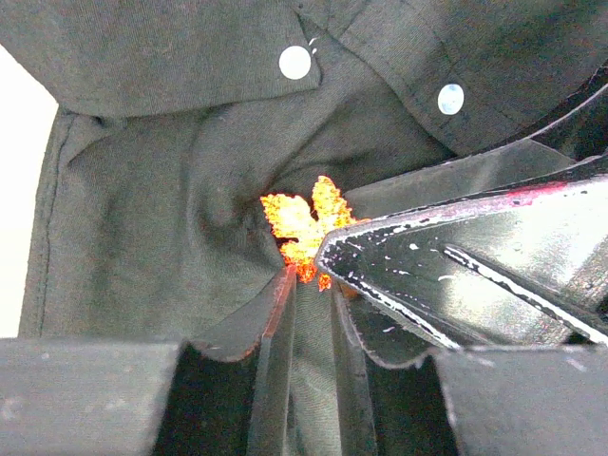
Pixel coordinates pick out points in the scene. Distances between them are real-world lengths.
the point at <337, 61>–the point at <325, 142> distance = 1.2 inches
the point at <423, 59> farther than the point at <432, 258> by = 1.4 inches
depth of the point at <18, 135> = 5.7 inches
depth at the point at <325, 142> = 5.7 inches
